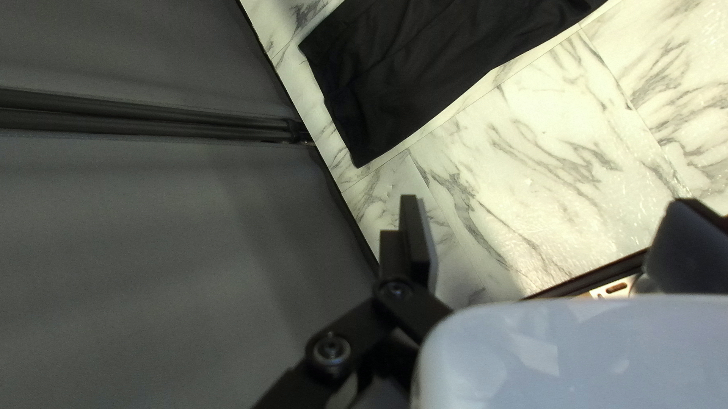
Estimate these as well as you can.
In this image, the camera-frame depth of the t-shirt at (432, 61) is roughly 665 millimetres.
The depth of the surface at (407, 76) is 683 millimetres.
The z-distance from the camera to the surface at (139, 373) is 391 millimetres.
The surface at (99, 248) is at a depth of 421 millimetres.
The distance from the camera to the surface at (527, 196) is 626 millimetres.
